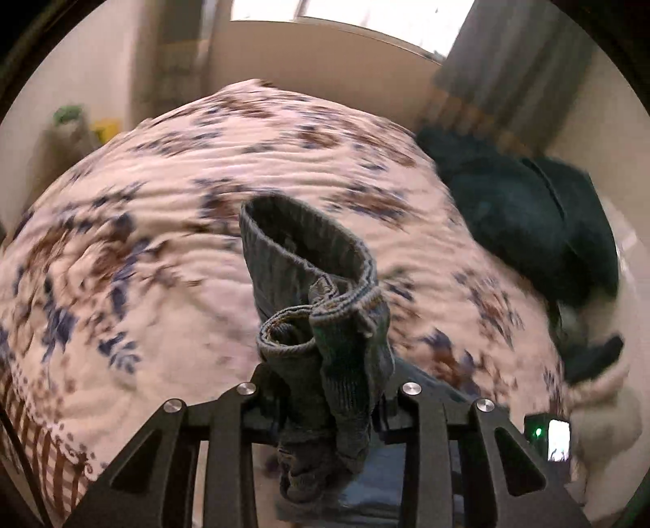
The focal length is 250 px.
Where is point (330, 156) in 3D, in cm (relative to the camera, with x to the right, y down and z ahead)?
(0.8, -35.5, 69.3)

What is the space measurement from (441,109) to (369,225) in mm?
1183

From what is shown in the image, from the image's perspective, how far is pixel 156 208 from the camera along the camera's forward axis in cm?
37.7

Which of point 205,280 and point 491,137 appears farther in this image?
point 491,137

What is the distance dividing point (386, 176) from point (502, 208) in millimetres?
378

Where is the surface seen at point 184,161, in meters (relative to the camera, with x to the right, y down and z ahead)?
(-0.353, -0.280, 0.492)

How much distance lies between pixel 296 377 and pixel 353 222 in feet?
1.560

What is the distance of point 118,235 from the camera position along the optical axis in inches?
12.58

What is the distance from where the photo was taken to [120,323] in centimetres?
24.9

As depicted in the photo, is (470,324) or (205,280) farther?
(470,324)

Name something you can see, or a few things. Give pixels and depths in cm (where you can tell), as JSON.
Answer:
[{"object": "grey curtain", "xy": [507, 61]}, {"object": "pants", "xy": [312, 308]}, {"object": "green light", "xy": [538, 432]}, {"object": "bright window", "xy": [345, 13]}, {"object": "bed", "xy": [162, 202], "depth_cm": 39.0}]

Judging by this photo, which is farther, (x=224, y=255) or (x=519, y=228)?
(x=519, y=228)

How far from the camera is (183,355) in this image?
26.3 cm

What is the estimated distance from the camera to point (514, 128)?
1.024 meters

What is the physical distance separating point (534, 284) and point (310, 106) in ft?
3.996

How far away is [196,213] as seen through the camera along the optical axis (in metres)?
0.402

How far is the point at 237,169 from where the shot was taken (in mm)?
525

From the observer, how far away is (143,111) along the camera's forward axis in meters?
1.197
